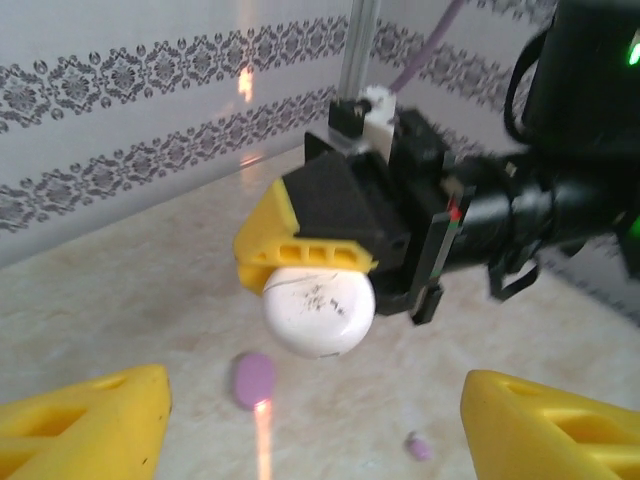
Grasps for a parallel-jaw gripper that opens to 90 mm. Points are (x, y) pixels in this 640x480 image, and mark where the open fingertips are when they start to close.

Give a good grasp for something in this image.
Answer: [[226, 383], [282, 387]]

